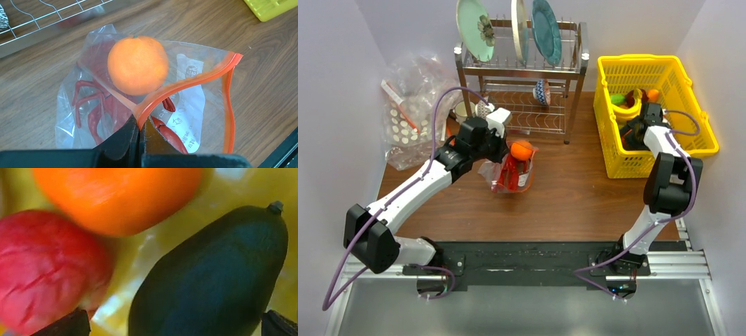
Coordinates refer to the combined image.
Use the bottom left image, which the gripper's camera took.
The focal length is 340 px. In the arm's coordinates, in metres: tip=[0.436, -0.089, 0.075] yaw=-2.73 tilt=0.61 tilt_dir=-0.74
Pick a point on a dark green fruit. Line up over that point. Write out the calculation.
Dark green fruit: at (207, 293)
Where the gripper would land: (172, 317)
Gap right in the picture ≈ 0.017 m
Gap up in the picture ≈ 0.016 m
Picture right, in the arm's axes = (cos(yaw), sin(yaw)) = (cos(-2.73), sin(-2.73)) = (-0.916, -0.400)
Picture up, in the arm's axes = (-sin(yaw), cos(yaw)) = (0.400, -0.916)
Move = gap right × picture right + gap up × picture up = 0.017 × (-0.916, -0.400) + 0.016 × (0.400, -0.916) = (-0.009, -0.021) m
New position = tip + move = (0.436, -0.089) + (-0.009, -0.021) = (0.427, -0.110) m
Length of the move = √((-0.009)² + (-0.021)²) = 0.023 m
Lined up to begin with (within 0.02 m)? 0.023 ≥ 0.02, so no
